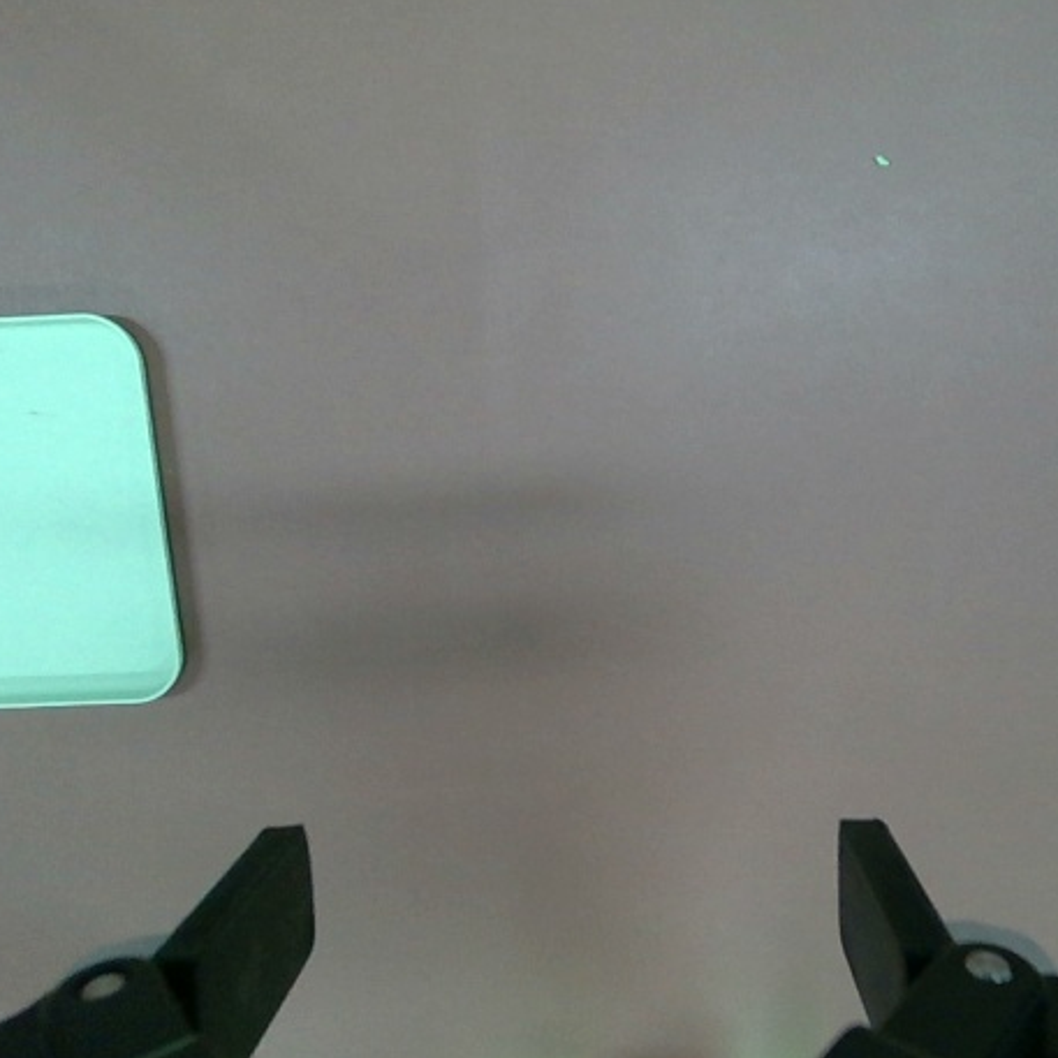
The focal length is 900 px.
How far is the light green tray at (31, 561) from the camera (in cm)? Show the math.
Real size ≈ 27.1 cm
Edge pixels: (22, 317), (36, 706)
Size in pixels = sqrt((36 - 22)^2 + (706 - 317)^2) = 389 px
Distance from the camera = focal length * real size / size in pixels = 900 * 27.1 / 389 = 62.7 cm
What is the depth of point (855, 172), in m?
0.557
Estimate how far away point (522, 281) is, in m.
0.574
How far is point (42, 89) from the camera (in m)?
0.558
